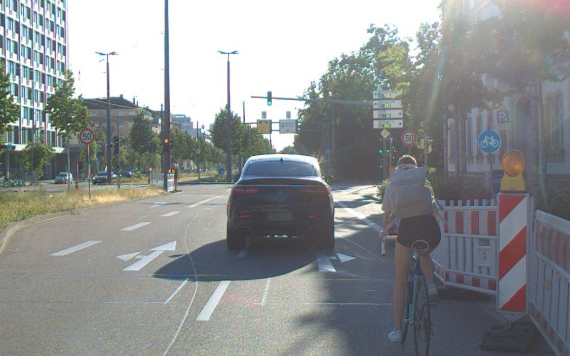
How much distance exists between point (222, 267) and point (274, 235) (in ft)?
6.92

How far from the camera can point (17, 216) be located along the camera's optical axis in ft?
78.4

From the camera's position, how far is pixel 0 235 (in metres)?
16.6

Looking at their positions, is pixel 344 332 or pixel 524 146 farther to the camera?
pixel 524 146

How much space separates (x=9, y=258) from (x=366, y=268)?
598 centimetres

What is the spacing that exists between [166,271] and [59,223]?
10871 mm

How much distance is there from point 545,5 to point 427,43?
38.9ft

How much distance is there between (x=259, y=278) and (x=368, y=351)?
186 inches

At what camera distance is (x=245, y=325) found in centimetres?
800

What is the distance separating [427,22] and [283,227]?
1811 cm

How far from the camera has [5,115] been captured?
2842 centimetres

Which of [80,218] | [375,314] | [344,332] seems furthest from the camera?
[80,218]

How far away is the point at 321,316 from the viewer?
849 centimetres

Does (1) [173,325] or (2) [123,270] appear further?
(2) [123,270]

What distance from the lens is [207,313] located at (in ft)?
28.5

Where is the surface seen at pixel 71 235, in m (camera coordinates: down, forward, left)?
(1.22, 18.61, 4.79)

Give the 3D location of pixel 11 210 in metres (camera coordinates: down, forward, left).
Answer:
(0.87, 23.17, 7.61)

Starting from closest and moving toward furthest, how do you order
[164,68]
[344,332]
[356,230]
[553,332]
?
[553,332], [344,332], [356,230], [164,68]

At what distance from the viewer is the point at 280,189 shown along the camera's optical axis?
14220mm

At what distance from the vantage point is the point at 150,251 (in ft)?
49.2

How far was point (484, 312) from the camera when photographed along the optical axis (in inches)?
344

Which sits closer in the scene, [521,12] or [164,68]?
[521,12]

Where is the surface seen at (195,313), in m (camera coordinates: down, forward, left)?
(1.35, 8.59, 0.93)
